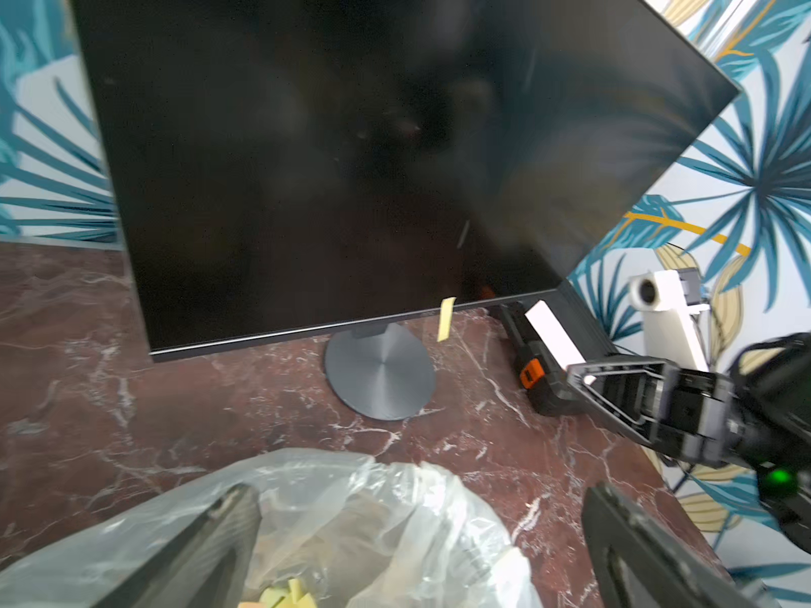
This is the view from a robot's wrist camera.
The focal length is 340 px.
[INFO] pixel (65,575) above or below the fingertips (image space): below
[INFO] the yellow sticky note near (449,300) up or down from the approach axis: down
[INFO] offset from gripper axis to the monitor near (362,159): left: 1.6 inches; up: 2.5 inches
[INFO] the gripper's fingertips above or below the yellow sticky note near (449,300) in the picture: below
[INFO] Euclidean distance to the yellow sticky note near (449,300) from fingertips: 15.5 inches
